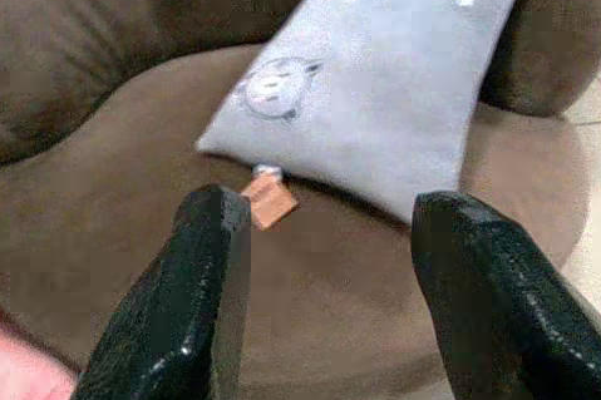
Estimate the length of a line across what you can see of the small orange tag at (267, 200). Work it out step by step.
Physical size ≈ 4.7 cm
Endpoints: (252, 181), (280, 218)
Apparent size = √((280 − 252)² + (218 − 181)²) = 46 px
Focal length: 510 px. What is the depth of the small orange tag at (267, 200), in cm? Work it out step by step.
Distance from the camera = focal length × physical size / apparent size = 510 × 4.7 / 46 = 52.1 cm
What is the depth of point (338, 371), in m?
0.466
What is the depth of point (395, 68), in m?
0.480
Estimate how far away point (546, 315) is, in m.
0.060
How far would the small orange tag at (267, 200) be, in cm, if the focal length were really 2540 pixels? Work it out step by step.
Distance from the camera = focal length × physical size / apparent size = 2540 × 4.7 / 46 = 259.5 cm
